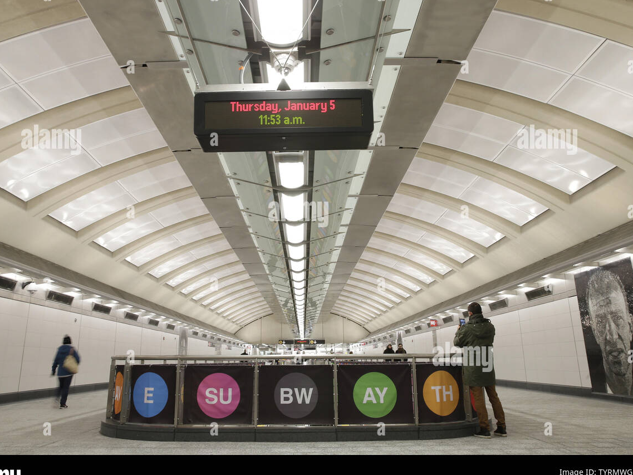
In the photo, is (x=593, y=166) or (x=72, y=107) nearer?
(x=72, y=107)

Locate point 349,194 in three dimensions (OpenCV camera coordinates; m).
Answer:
(0.75, -0.99, 9.10)

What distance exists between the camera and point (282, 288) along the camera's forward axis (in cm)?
2012

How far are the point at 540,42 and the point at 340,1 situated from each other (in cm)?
363

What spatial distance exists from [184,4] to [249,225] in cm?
726

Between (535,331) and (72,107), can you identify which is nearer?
(72,107)

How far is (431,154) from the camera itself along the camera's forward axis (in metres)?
9.75

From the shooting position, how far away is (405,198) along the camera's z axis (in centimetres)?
1274

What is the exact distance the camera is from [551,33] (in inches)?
236

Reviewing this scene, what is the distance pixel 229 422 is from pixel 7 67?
657 centimetres

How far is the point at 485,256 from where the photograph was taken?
1440 cm

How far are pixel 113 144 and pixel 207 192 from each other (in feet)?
7.54

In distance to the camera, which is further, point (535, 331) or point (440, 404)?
point (535, 331)

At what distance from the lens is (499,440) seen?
20.0 ft

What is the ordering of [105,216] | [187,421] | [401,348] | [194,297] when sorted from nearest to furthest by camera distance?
[187,421] < [105,216] < [401,348] < [194,297]

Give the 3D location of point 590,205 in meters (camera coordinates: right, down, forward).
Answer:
(6.38, -0.74, 9.55)

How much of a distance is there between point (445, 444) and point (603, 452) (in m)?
1.89

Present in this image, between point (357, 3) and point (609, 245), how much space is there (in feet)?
28.3

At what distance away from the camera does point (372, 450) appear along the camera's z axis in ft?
17.9

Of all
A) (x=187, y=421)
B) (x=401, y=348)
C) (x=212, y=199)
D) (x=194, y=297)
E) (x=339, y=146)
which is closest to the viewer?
(x=339, y=146)

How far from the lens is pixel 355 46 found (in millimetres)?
4782

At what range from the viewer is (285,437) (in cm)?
615

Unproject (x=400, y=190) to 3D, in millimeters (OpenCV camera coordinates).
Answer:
(2494, -1399, 11977)
